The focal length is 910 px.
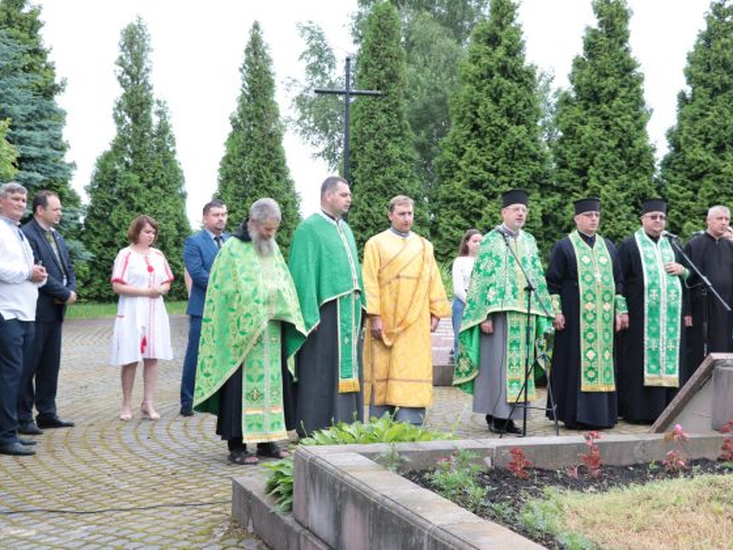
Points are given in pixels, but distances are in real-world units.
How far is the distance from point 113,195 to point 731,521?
29112mm

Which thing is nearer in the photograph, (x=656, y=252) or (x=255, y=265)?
(x=255, y=265)

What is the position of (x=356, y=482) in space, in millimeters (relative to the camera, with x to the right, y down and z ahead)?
(-42, 896, 3941)

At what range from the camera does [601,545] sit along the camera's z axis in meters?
3.46

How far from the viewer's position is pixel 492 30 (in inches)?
1012

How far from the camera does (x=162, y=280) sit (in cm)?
899

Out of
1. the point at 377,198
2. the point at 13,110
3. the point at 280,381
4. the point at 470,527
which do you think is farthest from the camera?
the point at 377,198

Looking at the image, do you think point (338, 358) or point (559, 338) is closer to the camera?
point (338, 358)

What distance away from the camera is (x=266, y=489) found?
5062 millimetres

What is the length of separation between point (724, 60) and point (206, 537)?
2147 cm

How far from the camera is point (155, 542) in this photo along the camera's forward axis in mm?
4794

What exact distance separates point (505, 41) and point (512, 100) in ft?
5.46

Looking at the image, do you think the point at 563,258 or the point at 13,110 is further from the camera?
the point at 13,110

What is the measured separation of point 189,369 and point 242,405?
8.49 feet

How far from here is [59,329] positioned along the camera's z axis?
847cm

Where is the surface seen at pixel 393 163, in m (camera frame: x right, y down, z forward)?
(0.84, -3.50, 28.55)

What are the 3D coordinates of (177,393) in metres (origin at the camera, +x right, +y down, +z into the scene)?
(-2.28, 1.43, 11.06)

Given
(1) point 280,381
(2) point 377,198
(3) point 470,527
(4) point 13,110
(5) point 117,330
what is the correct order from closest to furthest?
1. (3) point 470,527
2. (1) point 280,381
3. (5) point 117,330
4. (4) point 13,110
5. (2) point 377,198

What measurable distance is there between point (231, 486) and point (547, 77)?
35673 millimetres

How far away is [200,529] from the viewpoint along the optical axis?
5.07 m

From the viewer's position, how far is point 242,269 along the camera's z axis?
6815 mm

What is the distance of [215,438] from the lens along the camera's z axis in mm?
7935

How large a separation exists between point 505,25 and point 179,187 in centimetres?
1318
